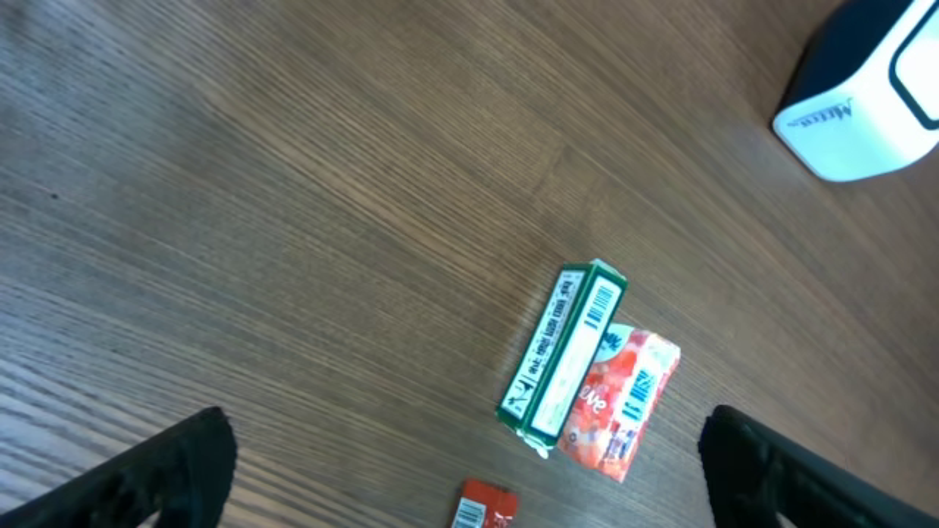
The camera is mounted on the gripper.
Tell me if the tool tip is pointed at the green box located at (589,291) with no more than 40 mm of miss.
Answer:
no
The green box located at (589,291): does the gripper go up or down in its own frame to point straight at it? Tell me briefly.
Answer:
Move the gripper down.
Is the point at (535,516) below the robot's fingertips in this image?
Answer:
Yes.
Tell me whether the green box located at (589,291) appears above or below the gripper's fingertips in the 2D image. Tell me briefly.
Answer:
In the 2D image, the green box located at (589,291) is above the gripper's fingertips.
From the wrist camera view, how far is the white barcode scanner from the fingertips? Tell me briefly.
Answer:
354 mm in a straight line.
